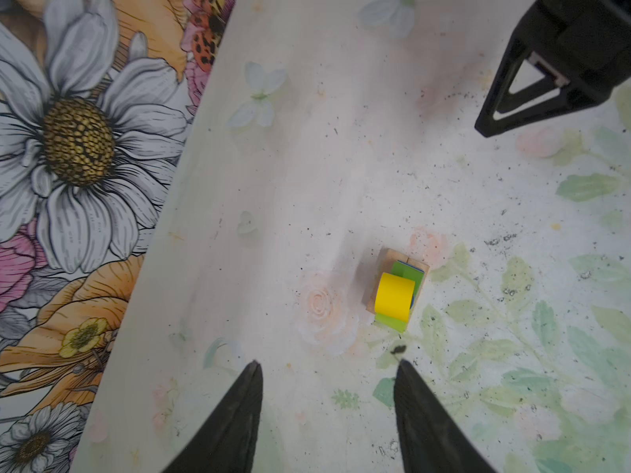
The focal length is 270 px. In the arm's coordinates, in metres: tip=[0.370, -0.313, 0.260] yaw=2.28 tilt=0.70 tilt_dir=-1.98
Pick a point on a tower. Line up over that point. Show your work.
Tower: pixel (396, 293)
Where the gripper would land: (386, 315)
Offset right in the picture ≈ 0.010 m
Offset up in the picture ≈ 0.019 m
Picture right, in the arm's axes = (cos(yaw), sin(yaw)) = (cos(2.28), sin(2.28)) = (-0.651, 0.759)
Picture up, in the arm's axes = (-sin(yaw), cos(yaw)) = (-0.759, -0.651)
Move = offset right * picture right + offset up * picture up = 0.010 * (-0.651, 0.759) + 0.019 * (-0.759, -0.651) = (-0.021, -0.005) m
Target = tip + move = (0.370, -0.313) + (-0.021, -0.005) = (0.349, -0.318) m
Distance to move = sqrt((-0.021)^2 + (-0.005)^2) = 0.022 m
Lined up already (within 0.02 m)? 0.022 >= 0.02, so no
